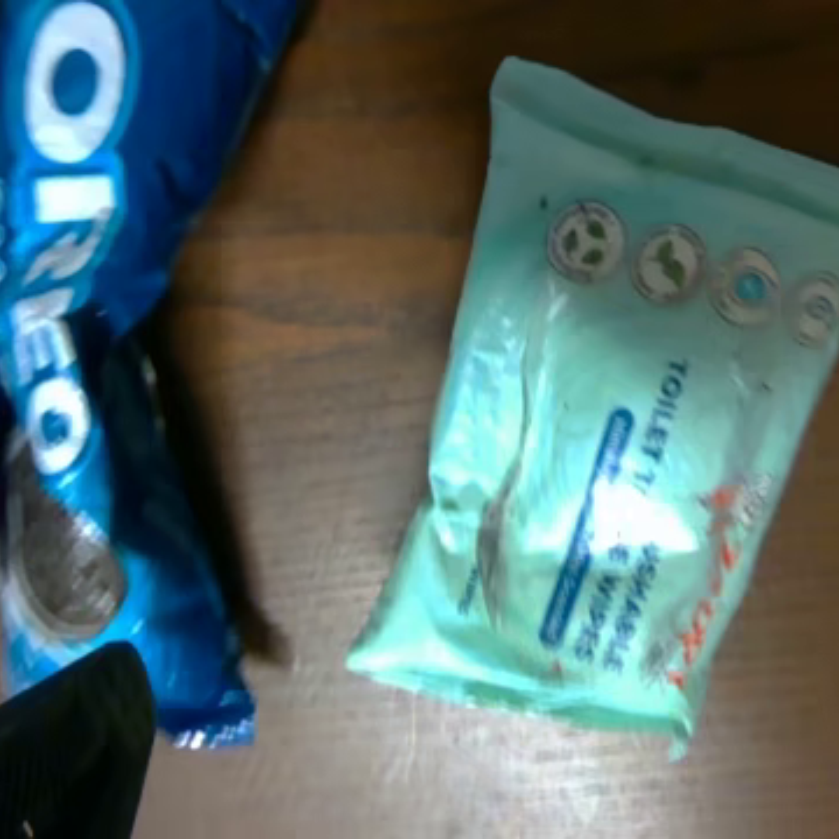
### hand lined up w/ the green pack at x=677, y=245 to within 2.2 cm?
nope

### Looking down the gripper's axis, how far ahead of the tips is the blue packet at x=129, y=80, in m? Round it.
0.07 m

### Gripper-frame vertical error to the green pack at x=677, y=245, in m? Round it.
0.04 m up

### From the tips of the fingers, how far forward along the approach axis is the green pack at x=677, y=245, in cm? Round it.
7 cm

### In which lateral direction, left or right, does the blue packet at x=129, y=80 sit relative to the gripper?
left

